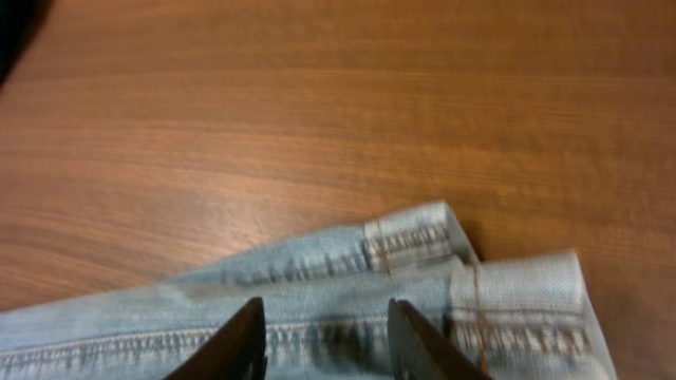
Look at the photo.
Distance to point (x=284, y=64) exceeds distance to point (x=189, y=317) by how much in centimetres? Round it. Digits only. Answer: 5
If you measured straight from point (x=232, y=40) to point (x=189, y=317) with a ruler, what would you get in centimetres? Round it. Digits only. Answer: 18
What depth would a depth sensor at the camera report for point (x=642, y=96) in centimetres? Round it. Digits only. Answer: 14
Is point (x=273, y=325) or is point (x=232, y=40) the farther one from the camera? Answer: point (x=232, y=40)
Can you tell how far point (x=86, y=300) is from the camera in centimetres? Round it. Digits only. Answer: 19
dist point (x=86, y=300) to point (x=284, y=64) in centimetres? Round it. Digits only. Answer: 18
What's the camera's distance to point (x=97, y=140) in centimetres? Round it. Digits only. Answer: 24
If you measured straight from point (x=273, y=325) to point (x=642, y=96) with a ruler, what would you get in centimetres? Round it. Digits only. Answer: 18
